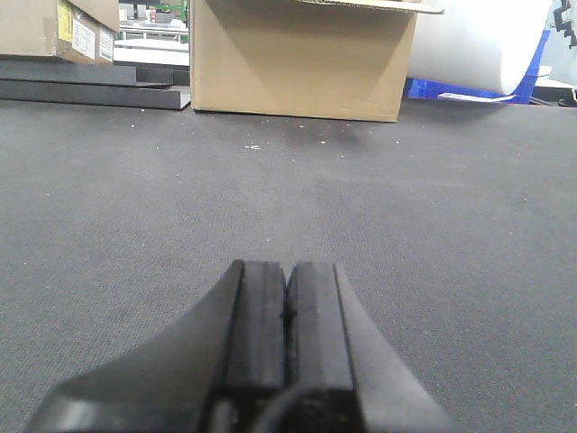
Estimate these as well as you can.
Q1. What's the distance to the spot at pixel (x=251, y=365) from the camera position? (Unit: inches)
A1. about 3.1 in

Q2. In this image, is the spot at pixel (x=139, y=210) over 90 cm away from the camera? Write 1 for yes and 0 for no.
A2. 0

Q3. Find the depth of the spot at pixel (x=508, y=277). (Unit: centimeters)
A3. about 40.9 cm

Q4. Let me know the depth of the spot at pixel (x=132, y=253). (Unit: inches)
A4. about 15.7 in

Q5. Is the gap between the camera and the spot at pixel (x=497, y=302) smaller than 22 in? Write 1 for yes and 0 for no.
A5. 1

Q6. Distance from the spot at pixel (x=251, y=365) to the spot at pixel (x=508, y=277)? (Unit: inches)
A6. about 15.6 in

